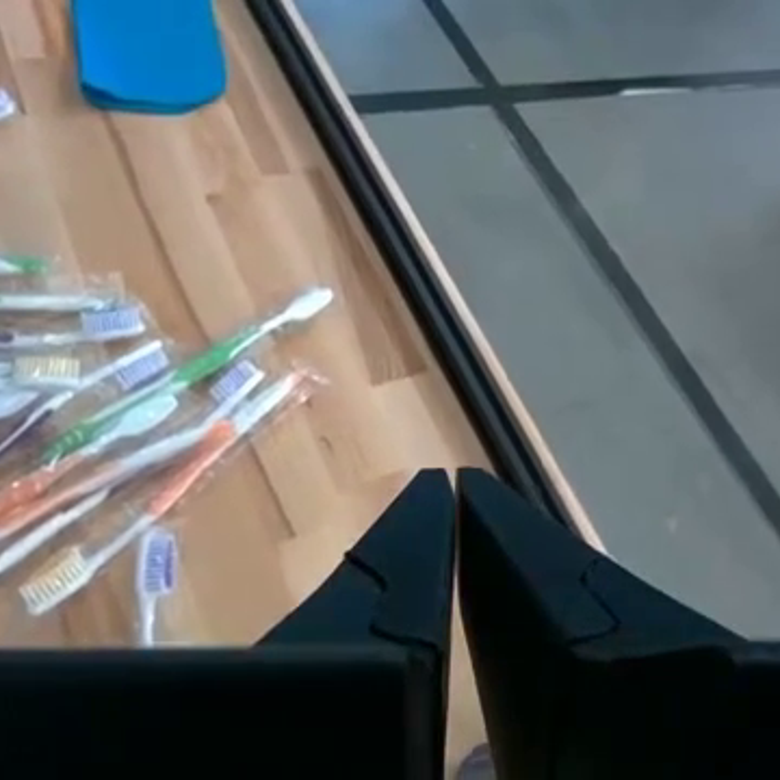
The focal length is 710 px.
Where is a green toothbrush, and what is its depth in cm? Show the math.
Location: (213, 360)
Edges: (41, 459), (330, 292)
Span in pixels = sqrt((330 - 41)**2 + (459 - 292)**2) = 334 px
Actual span ~ 18.4 cm
Distance = focal length * actual span / span in pixels = 710 * 18.4 / 334 = 39.1 cm
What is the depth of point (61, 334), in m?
0.380
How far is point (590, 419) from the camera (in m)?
1.573
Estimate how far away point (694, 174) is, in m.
2.161
